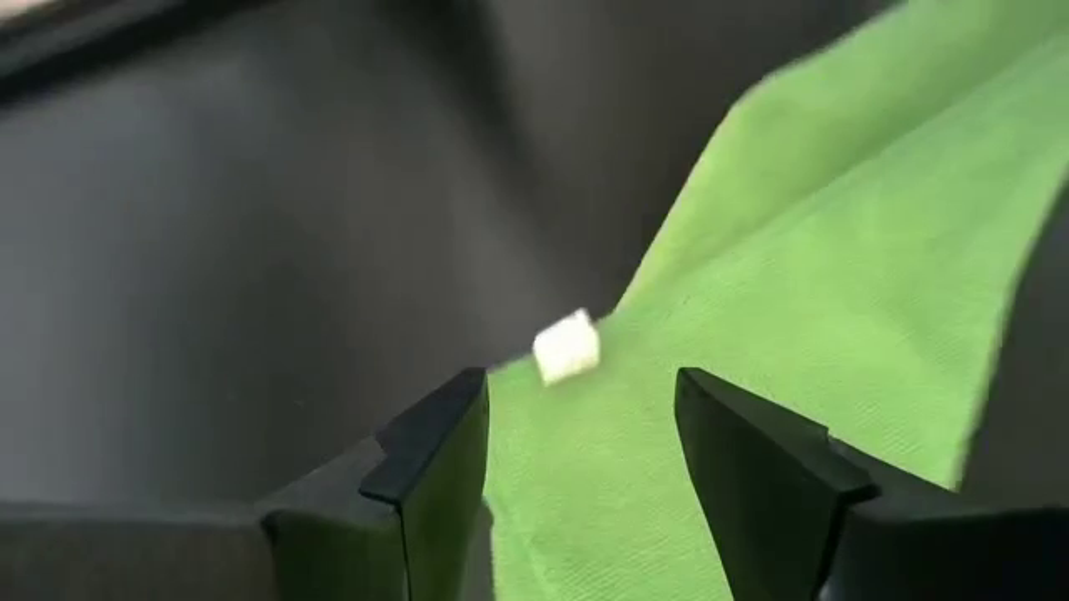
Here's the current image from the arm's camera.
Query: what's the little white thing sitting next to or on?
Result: the edge of the green cloth
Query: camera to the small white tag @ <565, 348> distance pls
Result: 8.4 inches.
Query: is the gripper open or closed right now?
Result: it's open, with a clear gap between the two fingers.
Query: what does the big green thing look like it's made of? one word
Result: fabric
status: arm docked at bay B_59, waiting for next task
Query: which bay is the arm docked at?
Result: bay B_59
